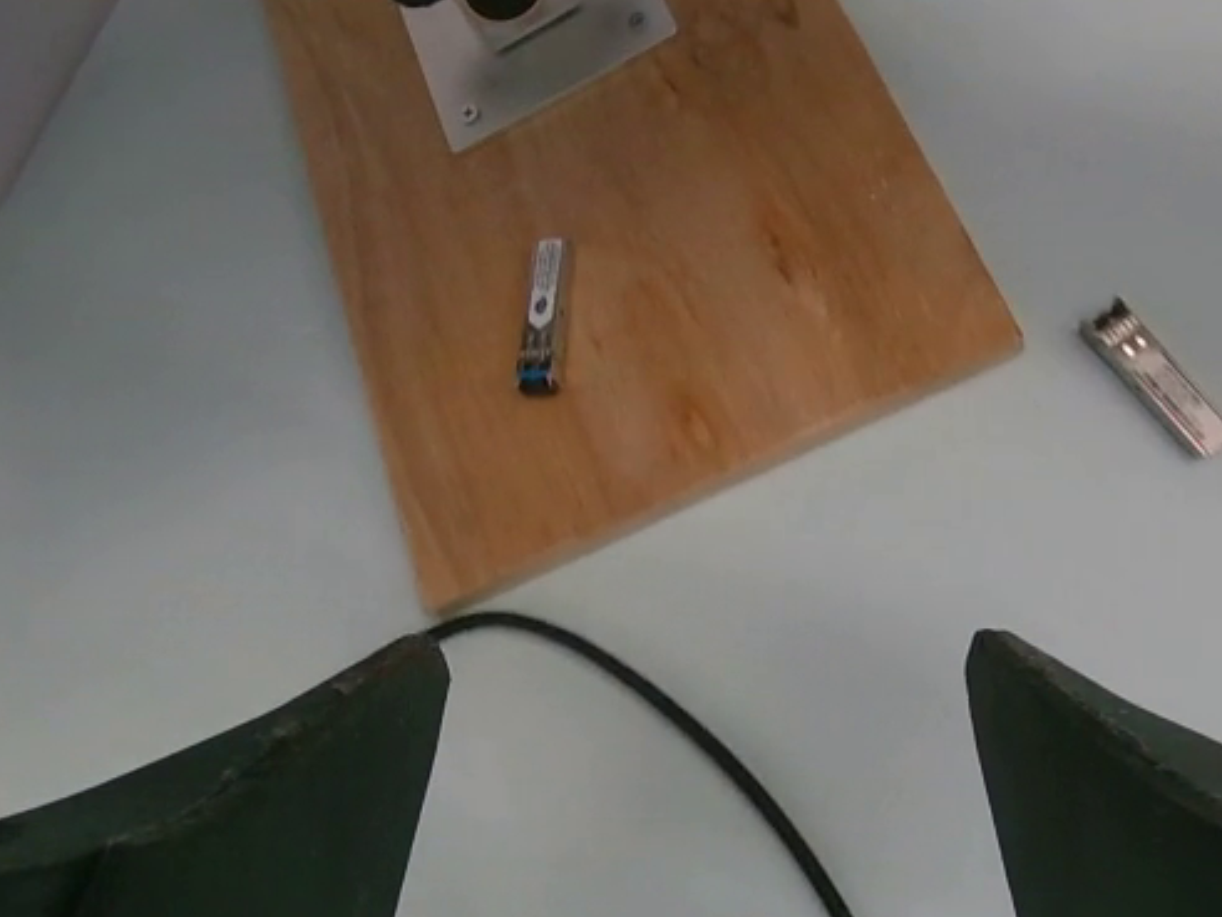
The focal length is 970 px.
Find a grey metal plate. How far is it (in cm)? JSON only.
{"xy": [562, 65], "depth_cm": 37.6}
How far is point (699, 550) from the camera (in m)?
0.329
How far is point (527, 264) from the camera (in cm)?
35.9
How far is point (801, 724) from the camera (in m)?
0.310
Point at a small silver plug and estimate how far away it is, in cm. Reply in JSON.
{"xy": [542, 316], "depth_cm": 34.4}
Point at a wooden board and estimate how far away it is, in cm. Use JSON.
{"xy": [656, 242], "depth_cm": 34.9}
